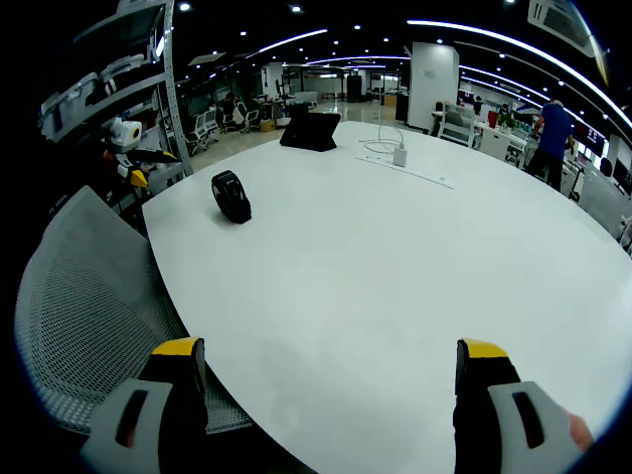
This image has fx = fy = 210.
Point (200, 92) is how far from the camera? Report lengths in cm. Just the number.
441.4

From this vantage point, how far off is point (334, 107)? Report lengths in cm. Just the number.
505.3

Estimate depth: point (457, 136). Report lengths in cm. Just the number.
222.3

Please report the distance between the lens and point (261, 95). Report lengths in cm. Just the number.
455.3

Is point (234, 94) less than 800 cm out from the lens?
yes

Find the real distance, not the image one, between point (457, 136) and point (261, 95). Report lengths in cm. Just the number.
471.3

